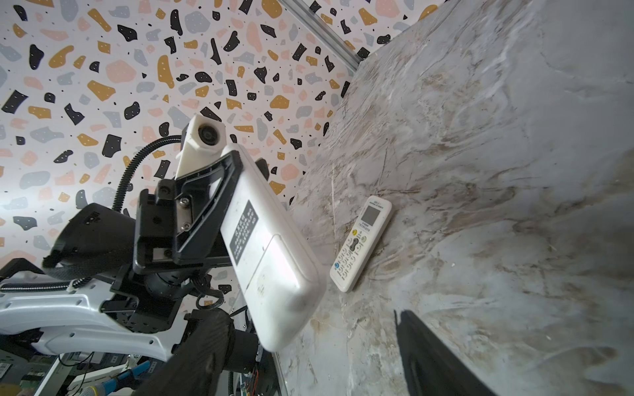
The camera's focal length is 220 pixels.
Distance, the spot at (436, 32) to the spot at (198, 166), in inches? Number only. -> 18.9
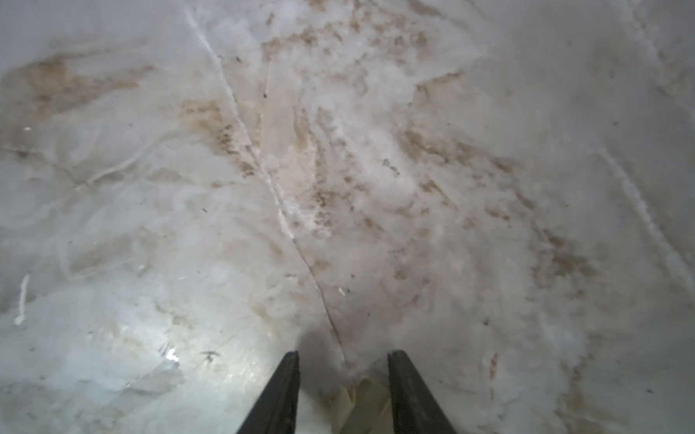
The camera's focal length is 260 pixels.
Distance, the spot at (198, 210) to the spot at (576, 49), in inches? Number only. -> 5.9
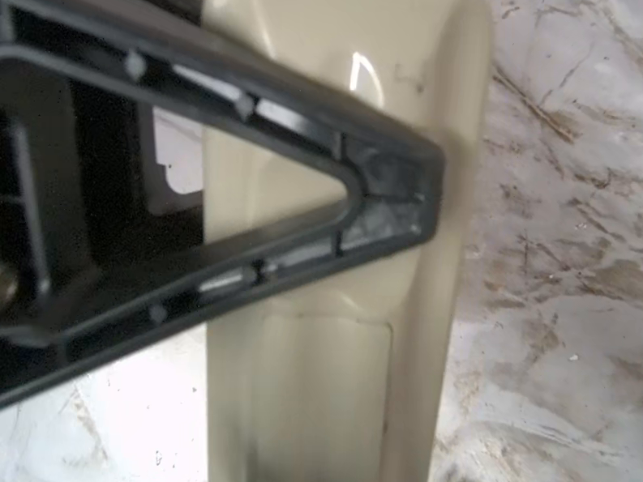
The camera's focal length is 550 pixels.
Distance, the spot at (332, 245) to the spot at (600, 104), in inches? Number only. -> 9.5
